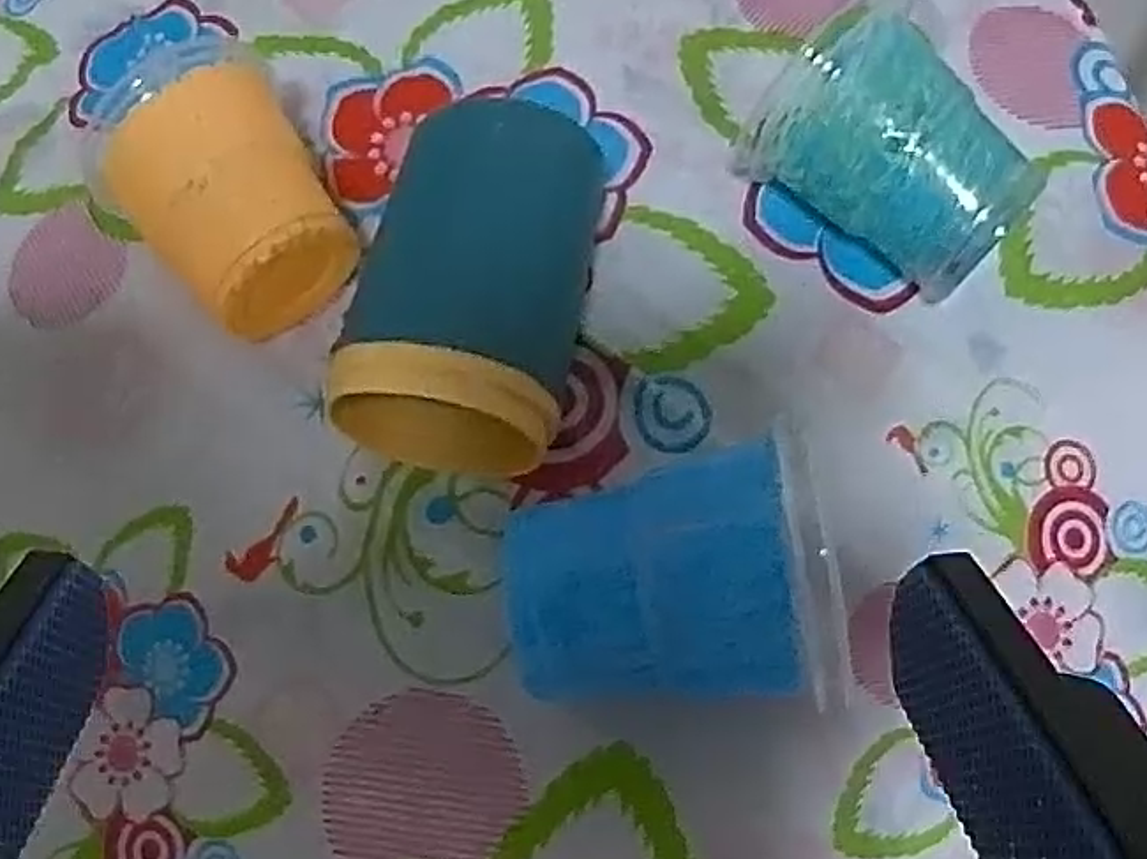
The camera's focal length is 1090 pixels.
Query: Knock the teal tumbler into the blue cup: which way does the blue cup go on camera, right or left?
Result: Right.
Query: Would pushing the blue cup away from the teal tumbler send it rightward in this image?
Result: Yes.
